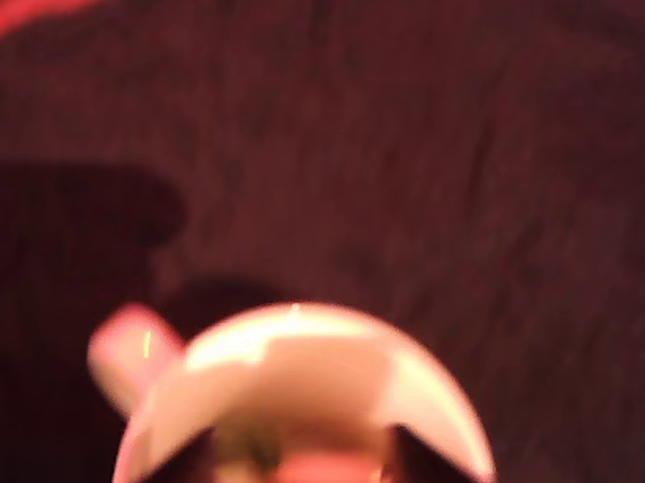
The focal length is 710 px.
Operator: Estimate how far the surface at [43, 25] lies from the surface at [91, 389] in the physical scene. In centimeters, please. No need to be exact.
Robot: 17 cm
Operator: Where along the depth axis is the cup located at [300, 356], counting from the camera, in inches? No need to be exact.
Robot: 7 in
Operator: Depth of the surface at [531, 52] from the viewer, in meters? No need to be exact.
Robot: 0.33 m
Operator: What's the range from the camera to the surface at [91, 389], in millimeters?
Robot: 231 mm
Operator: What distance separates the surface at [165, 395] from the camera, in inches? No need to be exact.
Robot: 6 in
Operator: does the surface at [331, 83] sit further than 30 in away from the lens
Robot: No
